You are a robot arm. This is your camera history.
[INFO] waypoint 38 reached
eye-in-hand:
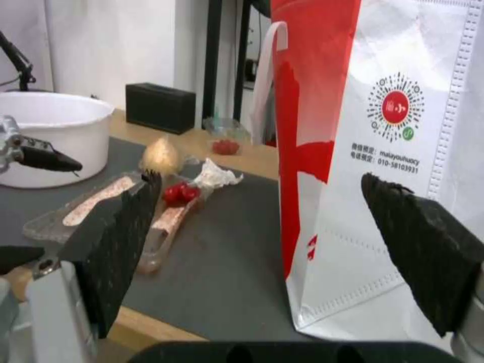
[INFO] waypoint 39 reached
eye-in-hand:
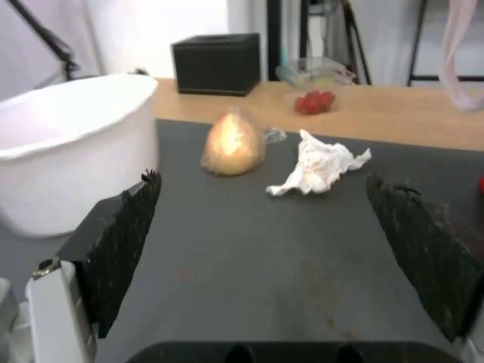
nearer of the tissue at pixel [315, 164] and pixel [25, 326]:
Pixel [25, 326].
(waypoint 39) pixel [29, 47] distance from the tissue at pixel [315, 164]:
120.7 cm.
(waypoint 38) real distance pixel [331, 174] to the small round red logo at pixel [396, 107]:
7.1 cm.
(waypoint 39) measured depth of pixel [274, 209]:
28.7 cm.
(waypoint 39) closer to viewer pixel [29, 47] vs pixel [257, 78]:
Pixel [257, 78].
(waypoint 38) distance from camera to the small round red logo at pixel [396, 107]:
21.9 cm.
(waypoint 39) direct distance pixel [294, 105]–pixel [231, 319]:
39.6 cm.
